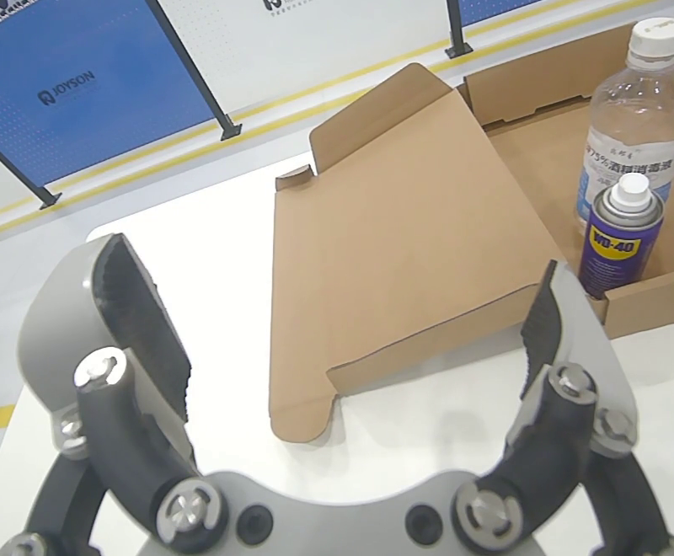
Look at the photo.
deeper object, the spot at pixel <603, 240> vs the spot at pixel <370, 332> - the spot at pixel <370, 332>
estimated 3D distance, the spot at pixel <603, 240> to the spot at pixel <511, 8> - 251 centimeters
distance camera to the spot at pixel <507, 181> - 35 centimeters
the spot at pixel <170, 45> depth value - 211 centimeters
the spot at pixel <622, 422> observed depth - 8 centimeters
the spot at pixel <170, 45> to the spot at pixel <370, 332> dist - 240 centimeters
